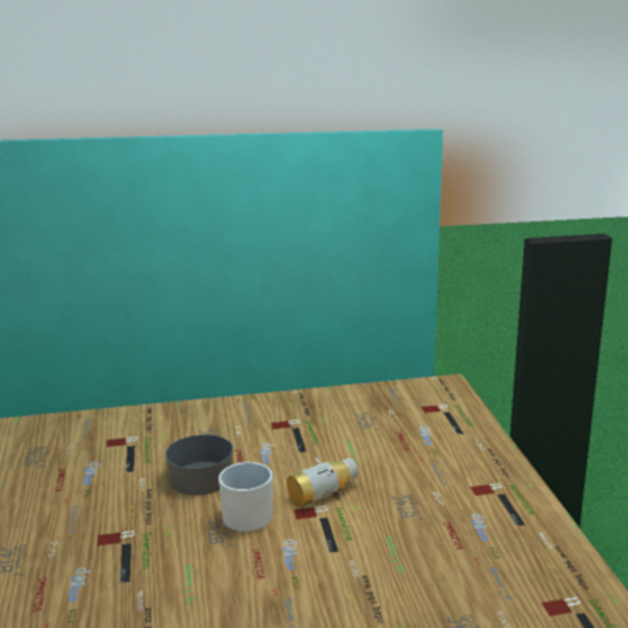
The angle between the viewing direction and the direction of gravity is 69 deg.
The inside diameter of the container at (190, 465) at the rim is 88 millimetres.
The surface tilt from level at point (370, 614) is 0 deg.
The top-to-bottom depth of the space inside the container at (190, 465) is 41 millimetres.
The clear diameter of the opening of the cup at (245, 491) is 62 millimetres.
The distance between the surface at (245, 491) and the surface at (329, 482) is 124 millimetres.
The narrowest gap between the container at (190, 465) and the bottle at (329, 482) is 86 millimetres.
